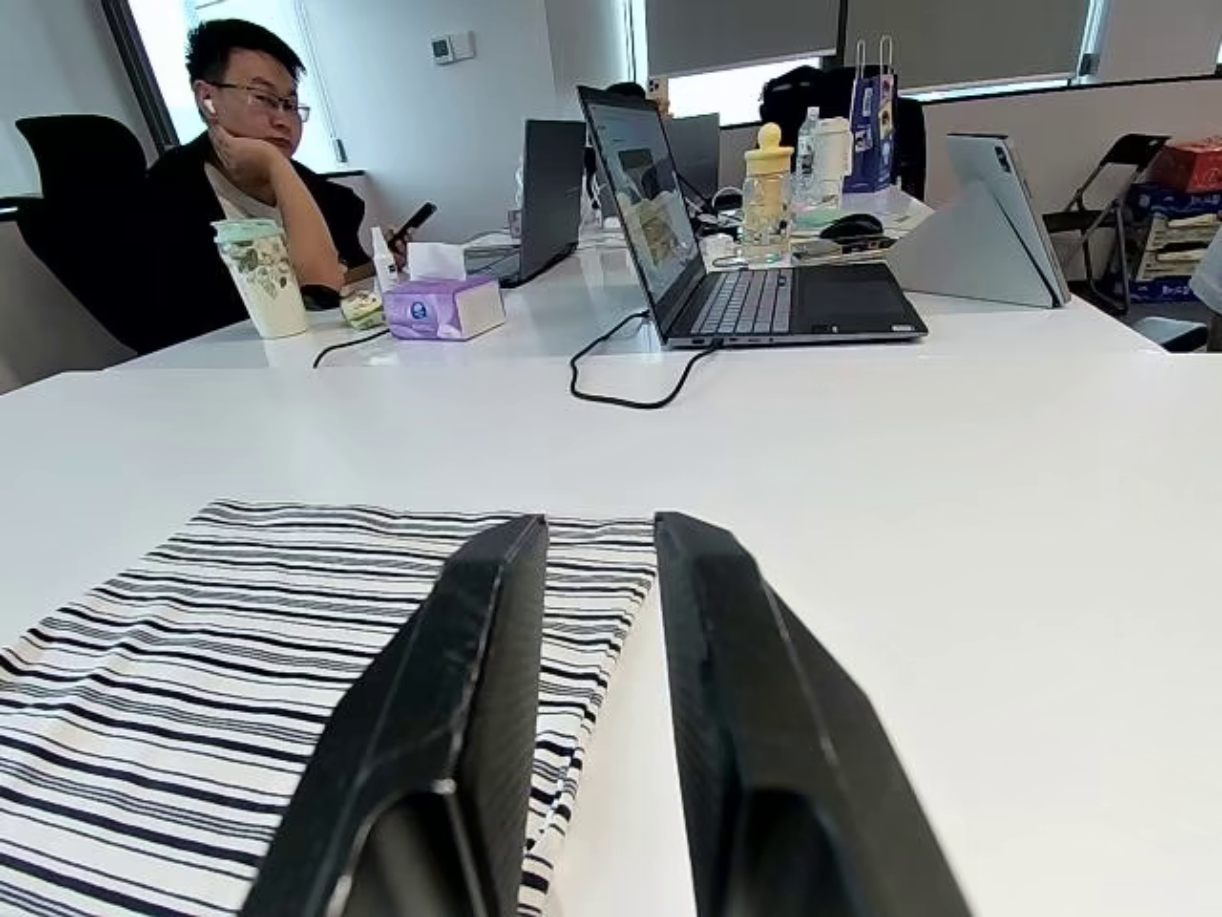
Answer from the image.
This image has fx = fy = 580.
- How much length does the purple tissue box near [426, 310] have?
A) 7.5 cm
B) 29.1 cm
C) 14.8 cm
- C
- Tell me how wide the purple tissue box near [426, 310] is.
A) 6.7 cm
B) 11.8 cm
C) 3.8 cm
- A
